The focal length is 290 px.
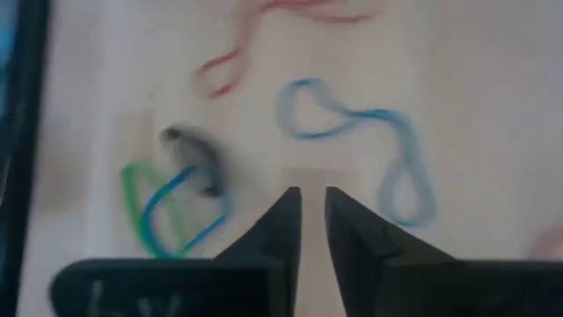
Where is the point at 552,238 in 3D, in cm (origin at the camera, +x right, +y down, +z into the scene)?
(16.1, 4.7, 16.7)

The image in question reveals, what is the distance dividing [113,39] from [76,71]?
3.7 cm

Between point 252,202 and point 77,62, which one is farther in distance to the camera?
point 77,62

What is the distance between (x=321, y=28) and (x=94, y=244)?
21.6 centimetres

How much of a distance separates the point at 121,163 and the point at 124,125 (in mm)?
27

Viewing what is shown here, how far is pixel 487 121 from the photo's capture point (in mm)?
179

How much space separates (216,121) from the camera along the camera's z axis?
7.74 inches

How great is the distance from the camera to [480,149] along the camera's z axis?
0.582 feet

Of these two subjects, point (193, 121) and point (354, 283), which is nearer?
point (354, 283)

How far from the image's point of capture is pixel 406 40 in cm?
19.1

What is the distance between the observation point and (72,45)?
0.216 metres

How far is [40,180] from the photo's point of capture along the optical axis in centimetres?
20.5

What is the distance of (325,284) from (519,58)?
190 mm

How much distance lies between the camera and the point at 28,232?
0.201 metres

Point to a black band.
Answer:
(193, 154)

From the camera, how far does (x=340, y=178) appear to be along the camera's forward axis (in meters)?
0.184

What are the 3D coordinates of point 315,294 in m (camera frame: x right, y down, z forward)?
(0.022, 0.084, 0.176)

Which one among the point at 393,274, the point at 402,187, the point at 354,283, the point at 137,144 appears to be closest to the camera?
the point at 393,274
